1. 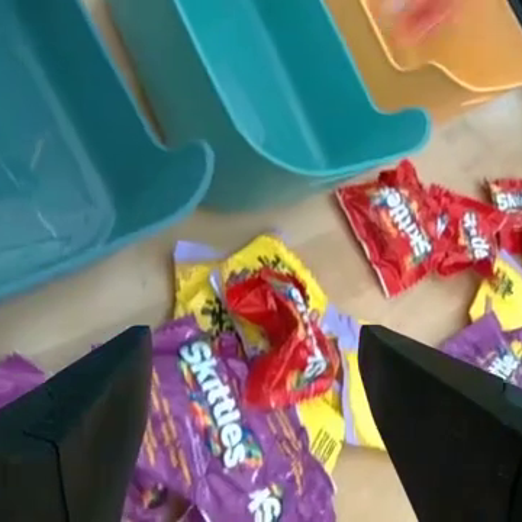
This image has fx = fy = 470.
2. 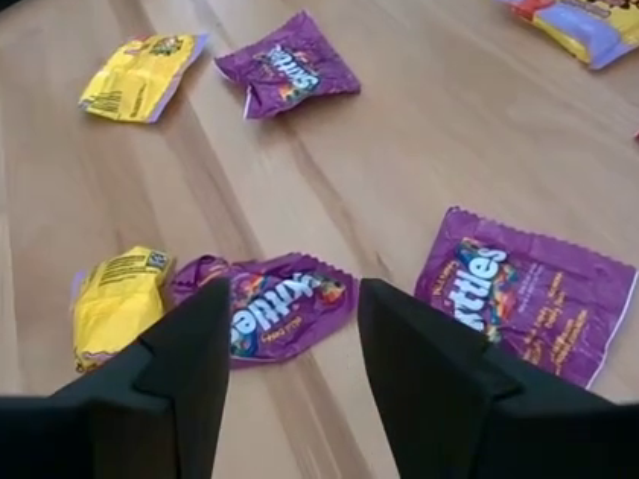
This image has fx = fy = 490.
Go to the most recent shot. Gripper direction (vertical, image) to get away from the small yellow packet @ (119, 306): up.
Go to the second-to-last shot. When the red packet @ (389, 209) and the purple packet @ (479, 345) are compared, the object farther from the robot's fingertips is the purple packet.
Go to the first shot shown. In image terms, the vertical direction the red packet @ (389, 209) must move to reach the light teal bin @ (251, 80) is up.
